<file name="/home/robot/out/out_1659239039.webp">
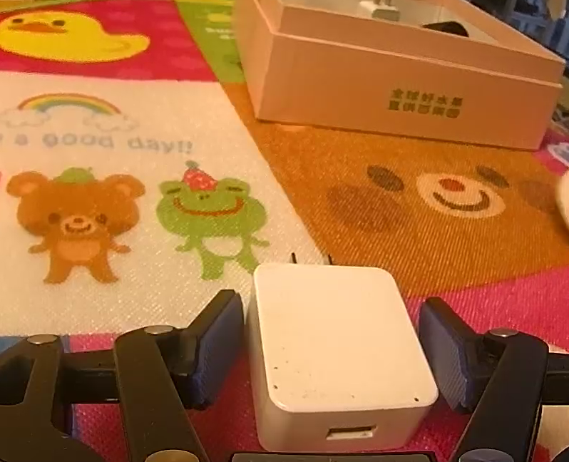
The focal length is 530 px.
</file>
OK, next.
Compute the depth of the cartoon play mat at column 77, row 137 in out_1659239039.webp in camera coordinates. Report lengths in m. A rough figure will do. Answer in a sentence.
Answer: Relative to the camera, the cartoon play mat at column 77, row 137 in out_1659239039.webp sits at a depth of 0.24 m.
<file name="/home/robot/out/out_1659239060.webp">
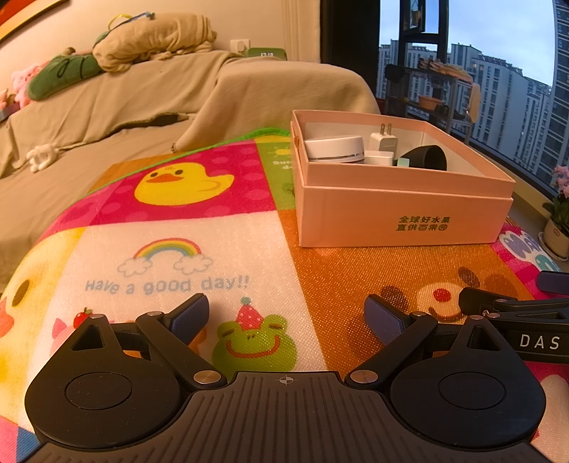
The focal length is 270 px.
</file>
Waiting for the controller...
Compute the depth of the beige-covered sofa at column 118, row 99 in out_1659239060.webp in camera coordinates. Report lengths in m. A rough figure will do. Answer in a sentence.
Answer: The beige-covered sofa at column 118, row 99 in out_1659239060.webp has a depth from the camera of 0.78 m.
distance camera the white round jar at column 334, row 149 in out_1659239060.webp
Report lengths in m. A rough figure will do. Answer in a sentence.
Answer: The range from the camera to the white round jar at column 334, row 149 in out_1659239060.webp is 0.20 m.
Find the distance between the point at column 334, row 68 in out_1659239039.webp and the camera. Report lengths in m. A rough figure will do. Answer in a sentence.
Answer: The distance from the camera to the point at column 334, row 68 in out_1659239039.webp is 0.28 m.
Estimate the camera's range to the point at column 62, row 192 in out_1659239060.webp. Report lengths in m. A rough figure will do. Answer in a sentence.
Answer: The z-distance from the camera to the point at column 62, row 192 in out_1659239060.webp is 0.47 m.
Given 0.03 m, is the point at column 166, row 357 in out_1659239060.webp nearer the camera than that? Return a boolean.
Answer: false
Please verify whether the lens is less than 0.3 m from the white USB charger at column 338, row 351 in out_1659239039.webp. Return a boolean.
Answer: true
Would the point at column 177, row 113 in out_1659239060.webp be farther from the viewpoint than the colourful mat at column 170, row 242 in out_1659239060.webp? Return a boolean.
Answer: true
